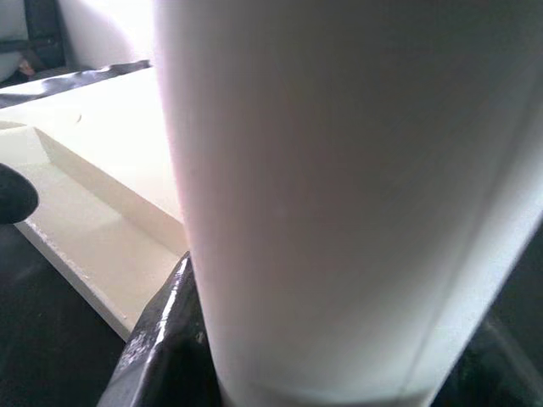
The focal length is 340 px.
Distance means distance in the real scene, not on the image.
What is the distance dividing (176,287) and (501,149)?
0.06 m

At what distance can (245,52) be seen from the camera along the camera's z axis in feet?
0.14

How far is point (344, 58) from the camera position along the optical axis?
0.04 meters

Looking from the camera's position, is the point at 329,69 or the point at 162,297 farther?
the point at 162,297

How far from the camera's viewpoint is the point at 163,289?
0.07 m

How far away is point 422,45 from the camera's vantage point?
0.129ft

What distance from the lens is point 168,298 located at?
0.07 meters

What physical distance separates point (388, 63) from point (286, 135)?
0.58 inches

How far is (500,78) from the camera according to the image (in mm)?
42

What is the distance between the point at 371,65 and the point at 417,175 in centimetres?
1.6

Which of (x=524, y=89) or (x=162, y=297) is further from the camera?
(x=162, y=297)

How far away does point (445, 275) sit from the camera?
0.176ft

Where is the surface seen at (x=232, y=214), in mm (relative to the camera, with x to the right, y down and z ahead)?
(-6, 2, 52)

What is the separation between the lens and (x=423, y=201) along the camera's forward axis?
0.154 ft

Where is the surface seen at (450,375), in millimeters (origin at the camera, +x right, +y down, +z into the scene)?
(32, 32, 61)

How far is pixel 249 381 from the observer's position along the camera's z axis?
0.190ft

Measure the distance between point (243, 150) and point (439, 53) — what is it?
2.6 centimetres

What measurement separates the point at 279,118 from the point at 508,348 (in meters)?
0.06

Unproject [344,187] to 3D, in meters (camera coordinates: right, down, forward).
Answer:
(0.010, -0.001, 0.046)

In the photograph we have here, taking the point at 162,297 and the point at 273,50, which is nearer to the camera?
the point at 273,50
